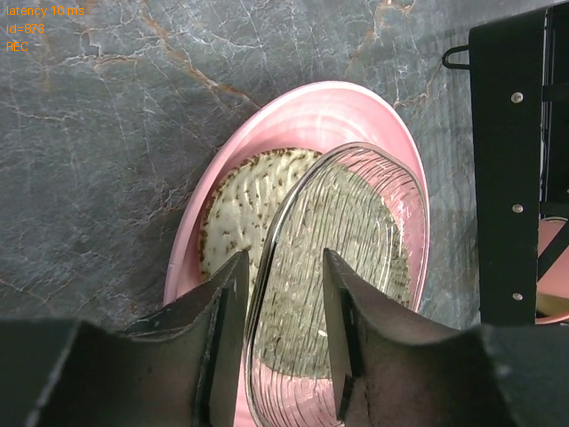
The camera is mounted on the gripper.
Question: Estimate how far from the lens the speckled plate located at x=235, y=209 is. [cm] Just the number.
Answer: 15.2

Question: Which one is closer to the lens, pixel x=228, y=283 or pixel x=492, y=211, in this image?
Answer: pixel x=228, y=283

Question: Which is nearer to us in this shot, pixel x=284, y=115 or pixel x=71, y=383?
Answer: pixel x=71, y=383

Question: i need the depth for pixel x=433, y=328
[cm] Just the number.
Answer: 6.8

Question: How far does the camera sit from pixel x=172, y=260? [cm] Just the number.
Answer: 12.1

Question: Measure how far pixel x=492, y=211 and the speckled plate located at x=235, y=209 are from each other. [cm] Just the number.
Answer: 26.9

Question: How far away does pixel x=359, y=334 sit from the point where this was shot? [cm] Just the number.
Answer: 7.1

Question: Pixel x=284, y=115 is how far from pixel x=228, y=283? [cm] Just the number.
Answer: 8.3

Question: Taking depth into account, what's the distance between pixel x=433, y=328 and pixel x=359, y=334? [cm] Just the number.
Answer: 1.4

